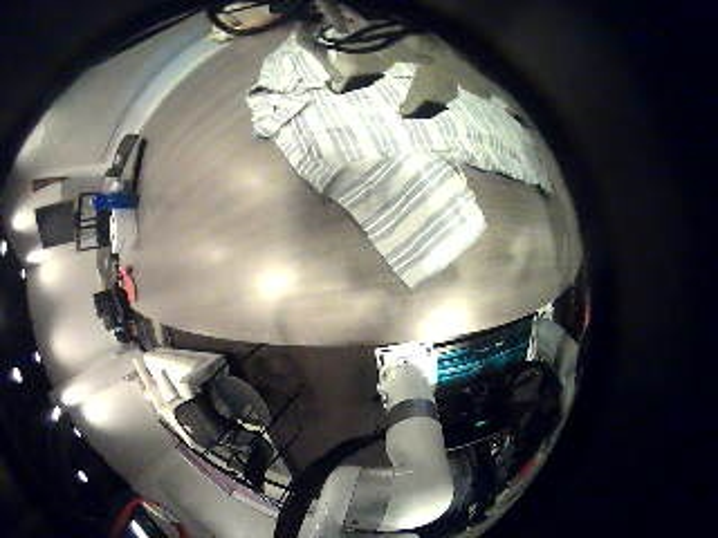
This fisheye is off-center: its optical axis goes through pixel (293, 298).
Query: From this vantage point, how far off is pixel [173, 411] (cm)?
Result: Around 89.6 centimetres.
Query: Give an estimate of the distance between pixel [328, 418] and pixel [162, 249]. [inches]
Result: Around 70.9 inches.
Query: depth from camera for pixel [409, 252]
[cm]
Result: It's about 20.6 centimetres away.
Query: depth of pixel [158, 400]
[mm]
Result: The depth is 1949 millimetres.
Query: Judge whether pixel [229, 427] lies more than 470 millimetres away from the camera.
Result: Yes
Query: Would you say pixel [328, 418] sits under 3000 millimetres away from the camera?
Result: Yes
